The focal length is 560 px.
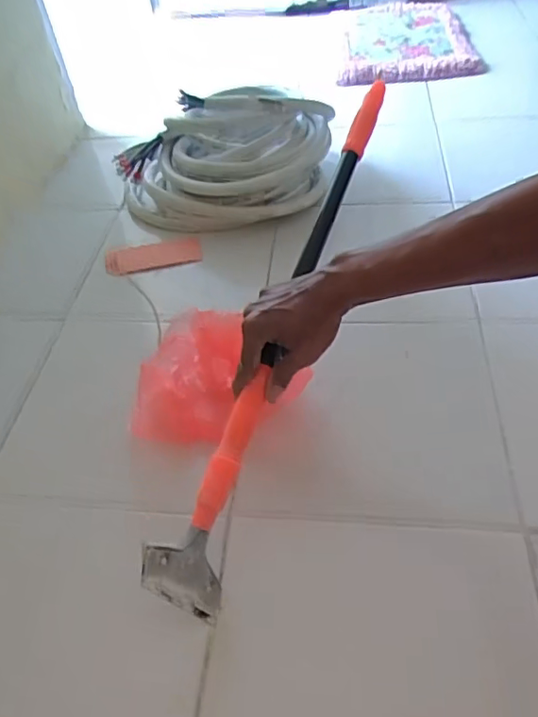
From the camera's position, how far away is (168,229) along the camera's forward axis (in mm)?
974

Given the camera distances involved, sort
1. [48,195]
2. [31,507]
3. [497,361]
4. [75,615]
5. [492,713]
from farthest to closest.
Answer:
[48,195] > [497,361] > [31,507] > [75,615] > [492,713]

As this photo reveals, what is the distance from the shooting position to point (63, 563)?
579 millimetres

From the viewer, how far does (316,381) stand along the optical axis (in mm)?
729

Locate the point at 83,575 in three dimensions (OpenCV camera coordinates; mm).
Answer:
(-186, 218, 564)

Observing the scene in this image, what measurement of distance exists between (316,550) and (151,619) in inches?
6.84

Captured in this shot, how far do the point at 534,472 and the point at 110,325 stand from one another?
0.627 metres

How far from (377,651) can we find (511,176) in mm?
1114

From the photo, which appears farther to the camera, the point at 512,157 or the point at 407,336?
the point at 512,157

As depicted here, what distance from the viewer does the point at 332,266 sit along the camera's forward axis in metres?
0.515

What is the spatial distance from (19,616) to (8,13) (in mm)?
1033

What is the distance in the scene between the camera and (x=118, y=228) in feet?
3.752

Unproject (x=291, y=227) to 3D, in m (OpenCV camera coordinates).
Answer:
(0.039, -0.230, 0.985)

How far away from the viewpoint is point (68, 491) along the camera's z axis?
636 mm

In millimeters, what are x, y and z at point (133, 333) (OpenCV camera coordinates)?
(-207, -38, 857)

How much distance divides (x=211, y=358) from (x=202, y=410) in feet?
0.239

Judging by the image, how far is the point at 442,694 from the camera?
1.645 feet

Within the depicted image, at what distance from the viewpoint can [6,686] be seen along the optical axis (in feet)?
1.627

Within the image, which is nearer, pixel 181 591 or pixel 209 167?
pixel 181 591

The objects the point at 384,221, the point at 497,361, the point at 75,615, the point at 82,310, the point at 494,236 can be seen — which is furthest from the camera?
the point at 384,221

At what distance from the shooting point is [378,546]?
22.62 inches

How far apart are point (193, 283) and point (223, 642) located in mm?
562

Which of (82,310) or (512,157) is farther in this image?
(512,157)
